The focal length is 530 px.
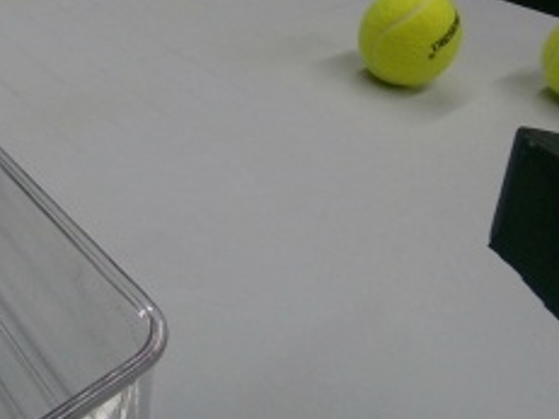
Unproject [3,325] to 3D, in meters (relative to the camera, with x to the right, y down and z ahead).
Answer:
(-0.096, 0.041, 0.174)

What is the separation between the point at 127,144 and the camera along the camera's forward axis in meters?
0.270

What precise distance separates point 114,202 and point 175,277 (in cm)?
5.2

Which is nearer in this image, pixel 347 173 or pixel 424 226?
pixel 424 226

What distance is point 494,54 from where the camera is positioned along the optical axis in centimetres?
47.1

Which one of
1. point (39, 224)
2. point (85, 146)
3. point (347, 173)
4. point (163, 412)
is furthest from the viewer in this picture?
point (347, 173)

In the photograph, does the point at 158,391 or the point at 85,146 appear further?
the point at 85,146

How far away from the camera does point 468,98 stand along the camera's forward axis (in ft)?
1.280

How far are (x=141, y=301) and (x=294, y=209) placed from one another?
0.496 feet

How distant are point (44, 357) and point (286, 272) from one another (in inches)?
3.91

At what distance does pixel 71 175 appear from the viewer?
24.1 cm

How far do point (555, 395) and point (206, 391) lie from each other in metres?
0.124

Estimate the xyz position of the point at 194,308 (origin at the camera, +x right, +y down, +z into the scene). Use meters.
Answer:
(-0.032, 0.037, 0.198)

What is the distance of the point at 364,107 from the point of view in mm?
349

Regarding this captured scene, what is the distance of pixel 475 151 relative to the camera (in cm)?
33.1

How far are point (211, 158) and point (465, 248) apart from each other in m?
0.130

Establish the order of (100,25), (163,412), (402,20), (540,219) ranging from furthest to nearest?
(100,25), (402,20), (163,412), (540,219)

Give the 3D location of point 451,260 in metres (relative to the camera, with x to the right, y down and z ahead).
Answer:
(0.076, 0.022, 0.249)

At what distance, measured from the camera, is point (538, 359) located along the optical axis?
0.215 metres

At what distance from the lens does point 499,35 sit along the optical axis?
1.679ft

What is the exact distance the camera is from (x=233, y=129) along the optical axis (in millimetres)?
299

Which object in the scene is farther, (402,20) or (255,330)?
(402,20)

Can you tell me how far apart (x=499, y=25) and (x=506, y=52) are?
7.6 cm
